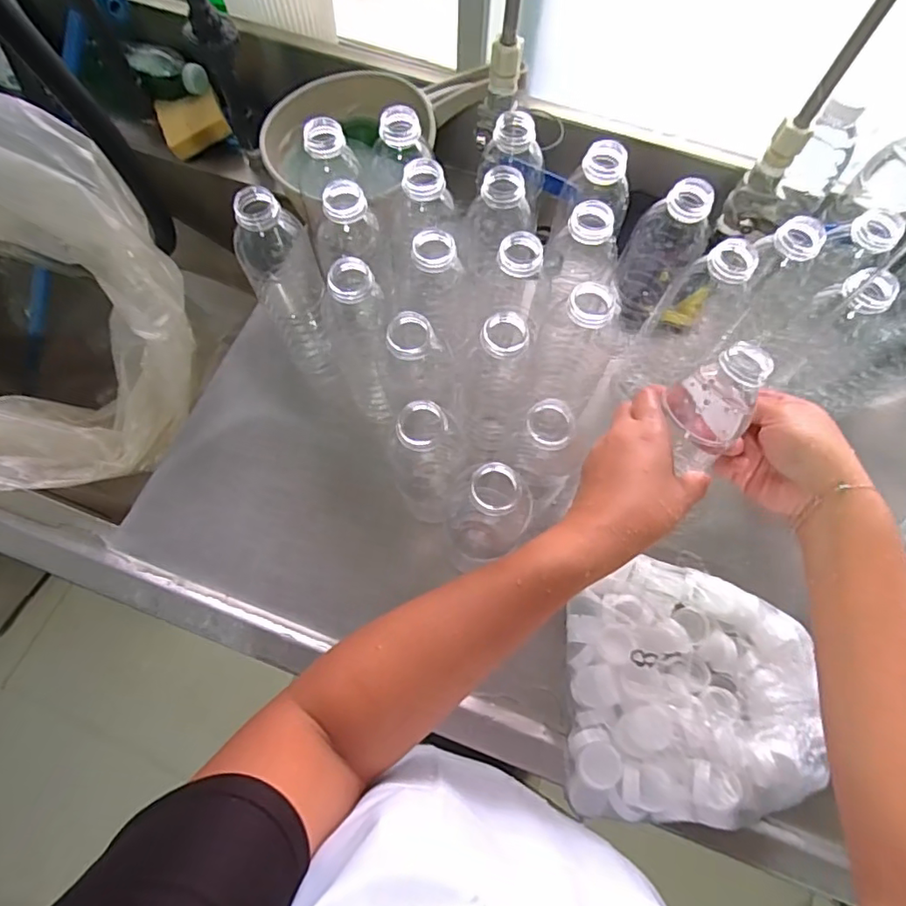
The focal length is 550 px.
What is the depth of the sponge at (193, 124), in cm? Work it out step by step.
Edges: (158, 100), (187, 161)
True span: about 8.3 cm
Span in pixels = sqrt((187 - 158)^2 + (161 - 100)^2) = 68 px
Depth = focal length * true span / span in pixels = 550 * 8.3 / 68 = 67.1 cm
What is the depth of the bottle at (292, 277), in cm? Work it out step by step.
Edges: (238, 190), (338, 391)
True span: about 20.7 cm
Span in pixels = sqrt((338 - 238)^2 + (391 - 190)^2) = 225 px
Depth = focal length * true span / span in pixels = 550 * 20.7 / 225 = 50.6 cm
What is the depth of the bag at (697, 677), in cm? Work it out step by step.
Edges: (692, 568), (692, 824)
True span: about 21.2 cm
Span in pixels = 824 - 568 = 256 px
Depth = focal length * true span / span in pixels = 550 * 21.2 / 256 = 45.5 cm
